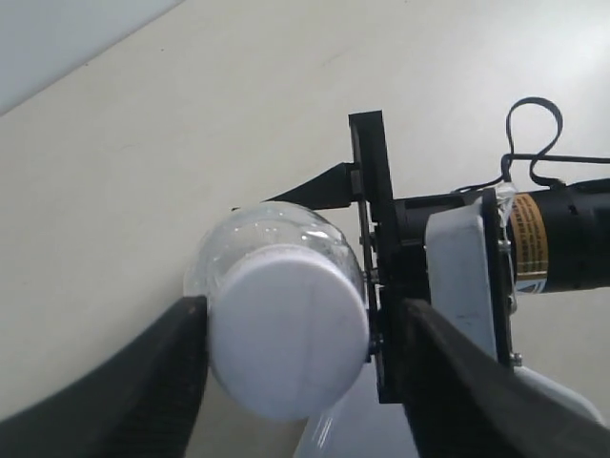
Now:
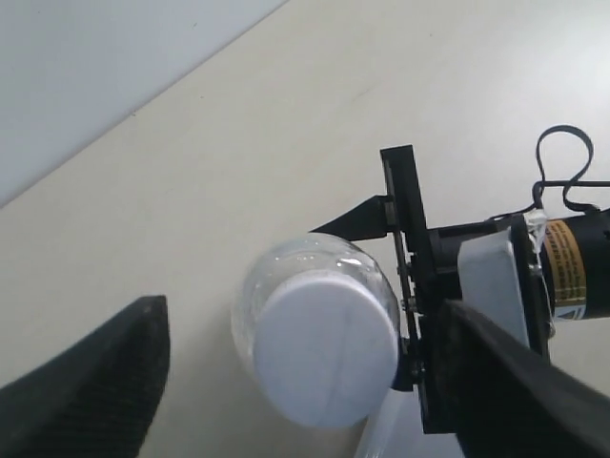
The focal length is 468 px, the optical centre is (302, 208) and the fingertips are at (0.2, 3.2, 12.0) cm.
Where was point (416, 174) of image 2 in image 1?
[384, 141]
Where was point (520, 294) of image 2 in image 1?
[488, 270]
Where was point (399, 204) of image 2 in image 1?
[366, 173]
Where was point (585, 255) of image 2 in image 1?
[549, 229]
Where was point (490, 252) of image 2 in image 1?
[459, 227]
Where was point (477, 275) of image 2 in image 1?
[445, 250]
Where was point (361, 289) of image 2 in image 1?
[329, 266]
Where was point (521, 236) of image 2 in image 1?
[491, 210]
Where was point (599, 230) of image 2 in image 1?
[564, 205]
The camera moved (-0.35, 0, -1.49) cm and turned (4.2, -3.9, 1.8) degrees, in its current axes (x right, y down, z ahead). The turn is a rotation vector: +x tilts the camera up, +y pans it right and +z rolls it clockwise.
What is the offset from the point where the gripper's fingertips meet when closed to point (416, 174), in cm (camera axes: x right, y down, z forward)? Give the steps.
Match in image 1: (384, 141)
Lens distortion: small
With the camera's turn undone = (384, 141) rotated by (-4.2, 3.9, -1.8) degrees = (415, 172)
Disparity in y = 172 - 174 = -2 px, too small to triangulate
Depth by eye ≈ 26.8 cm
Right of the camera = (x - centre x) × depth / focal length = (416 - 302) × 26.8 / 468 = 6.5 cm
Down from the camera = (y - centre y) × depth / focal length = (174 - 208) × 26.8 / 468 = -1.9 cm
From the fingertips = (right, down, depth) - fingertips = (6.5, -1.9, 26.8) - (0.2, 3.2, 12.0) = (6.3, -5.1, 14.8) cm
Is that point where the fingertips would close? no
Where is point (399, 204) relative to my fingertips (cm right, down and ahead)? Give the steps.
Match in image 1: (366, 173)
Lens distortion: small
With the camera's turn undone = (366, 173) rotated by (-4.2, 3.9, -1.8) degrees = (398, 205)
Disparity in x = 398 - 399 = -1 px, too small to triangulate
Depth by eye ≈ 26.6 cm
Right of the camera = (x - centre x) × depth / focal length = (399 - 302) × 26.6 / 468 = 5.5 cm
Down from the camera = (y - centre y) × depth / focal length = (204 - 208) × 26.6 / 468 = -0.2 cm
From the fingertips = (right, down, depth) - fingertips = (5.5, -0.2, 26.6) - (0.2, 3.2, 12.0) = (5.3, -3.4, 14.6) cm
Is that point where the fingertips would close? no
